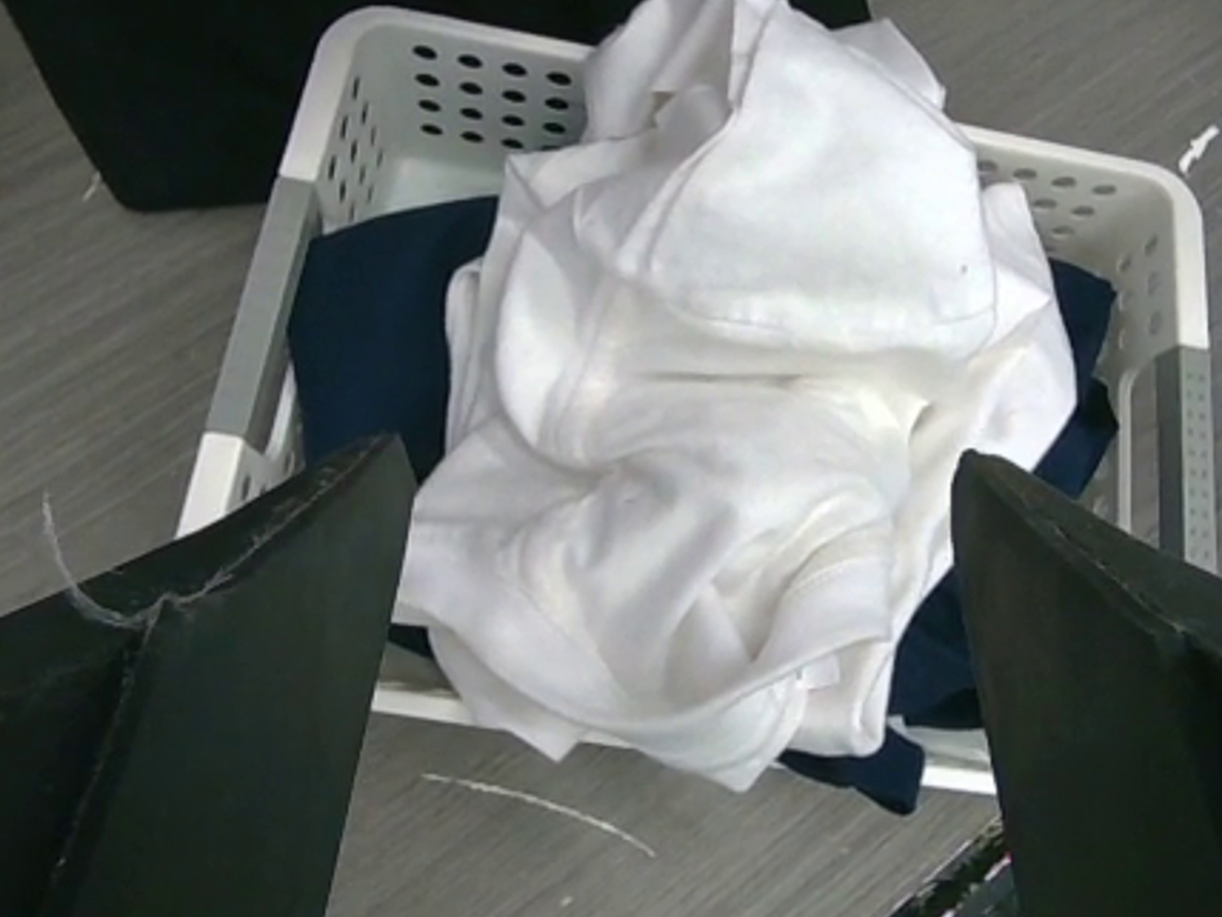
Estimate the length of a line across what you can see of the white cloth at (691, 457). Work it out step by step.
Physical span ≈ 21.6 cm
Opposite edges: (528, 742), (921, 58)
Span in pixels = sqrt((921 - 528)^2 + (742 - 58)^2) = 789 px
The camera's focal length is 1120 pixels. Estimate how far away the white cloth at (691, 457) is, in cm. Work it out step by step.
Distance from the camera = focal length * physical span / span in pixels = 1120 * 21.6 / 789 = 30.7 cm
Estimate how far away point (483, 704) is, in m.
0.283
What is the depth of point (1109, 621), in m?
0.095
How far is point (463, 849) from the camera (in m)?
0.356
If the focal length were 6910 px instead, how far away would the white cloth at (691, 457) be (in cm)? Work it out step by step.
Distance from the camera = focal length * physical span / span in pixels = 6910 * 21.6 / 789 = 189.2 cm
